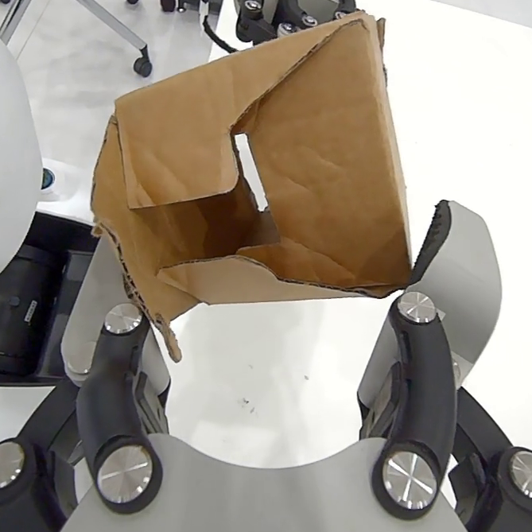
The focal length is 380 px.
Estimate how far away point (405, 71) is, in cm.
52.3
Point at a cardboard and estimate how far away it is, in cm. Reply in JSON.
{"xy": [324, 215], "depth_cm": 12.2}
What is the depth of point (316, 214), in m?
0.122
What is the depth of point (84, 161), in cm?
111.1
